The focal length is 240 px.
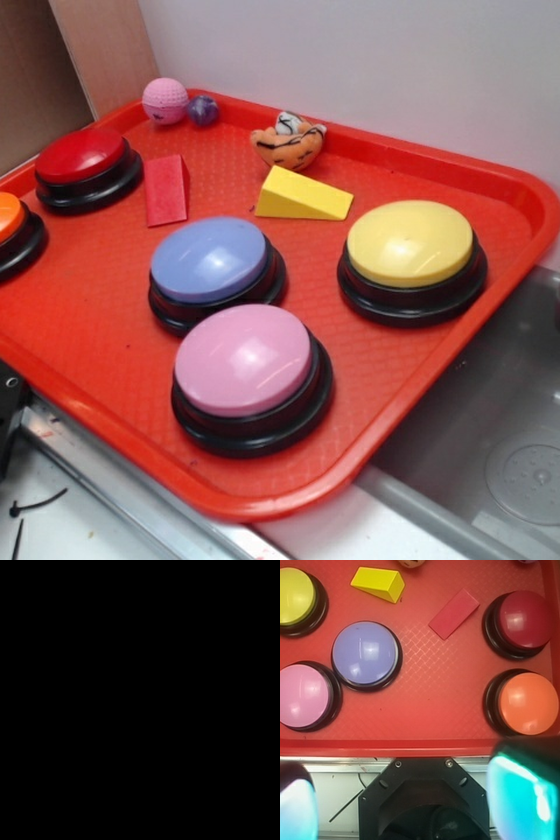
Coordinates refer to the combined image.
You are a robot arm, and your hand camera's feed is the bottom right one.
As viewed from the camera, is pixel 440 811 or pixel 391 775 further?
pixel 391 775

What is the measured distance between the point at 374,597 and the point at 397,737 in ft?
0.592

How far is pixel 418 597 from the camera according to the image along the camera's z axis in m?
0.298

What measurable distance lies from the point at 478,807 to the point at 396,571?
0.962ft

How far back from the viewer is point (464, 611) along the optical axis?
0.281m

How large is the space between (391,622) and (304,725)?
0.532 ft

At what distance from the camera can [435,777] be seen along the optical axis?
0.275m

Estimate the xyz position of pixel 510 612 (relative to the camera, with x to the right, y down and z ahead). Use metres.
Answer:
(0.105, -0.101, 0.271)

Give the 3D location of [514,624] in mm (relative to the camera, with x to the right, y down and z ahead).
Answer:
(110, -87, 272)

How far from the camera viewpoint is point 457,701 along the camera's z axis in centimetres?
29.6

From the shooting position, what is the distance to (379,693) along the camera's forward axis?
28.8cm

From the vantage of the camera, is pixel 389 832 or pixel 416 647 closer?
pixel 389 832

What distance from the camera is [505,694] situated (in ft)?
0.883

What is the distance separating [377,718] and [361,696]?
34 mm

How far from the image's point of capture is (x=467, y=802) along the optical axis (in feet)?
0.891

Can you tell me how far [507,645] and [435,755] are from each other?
157 millimetres

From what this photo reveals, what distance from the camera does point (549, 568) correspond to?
0.303 metres

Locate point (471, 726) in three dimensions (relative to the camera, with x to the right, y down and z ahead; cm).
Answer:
(6.4, 3.3, 29.7)

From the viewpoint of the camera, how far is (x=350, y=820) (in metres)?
0.291

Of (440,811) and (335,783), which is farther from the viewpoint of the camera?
(335,783)

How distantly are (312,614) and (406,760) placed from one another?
207 mm
